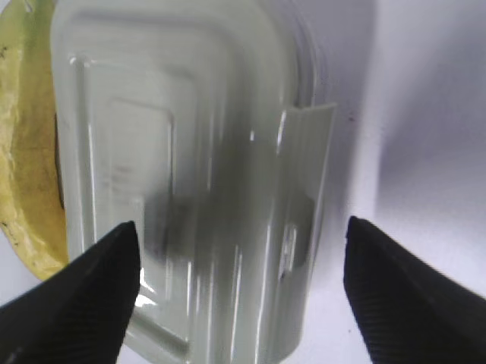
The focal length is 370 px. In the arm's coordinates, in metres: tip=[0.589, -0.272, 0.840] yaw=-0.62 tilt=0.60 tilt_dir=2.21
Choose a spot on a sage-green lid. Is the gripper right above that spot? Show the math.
Sage-green lid: pixel (197, 174)
Where the gripper would land: (241, 246)
Gap right in the picture ≈ -0.008 m
Gap up in the picture ≈ 0.026 m
Picture right, in the arm's axes = (cos(yaw), sin(yaw)) = (cos(-0.62), sin(-0.62)) = (0.814, -0.581)
Picture up, in the arm's axes = (-sin(yaw), cos(yaw)) = (0.581, 0.814)
Move = gap right × picture right + gap up × picture up = -0.008 × (0.814, -0.581) + 0.026 × (0.581, 0.814) = (0.009, 0.026) m
New position = tip + move = (0.589, -0.272) + (0.009, 0.026) = (0.598, -0.246) m
Length of the move = √(0.009² + 0.026²) = 0.028 m
Lined up (within 0.02 m)? 0.028 ≥ 0.02, so no
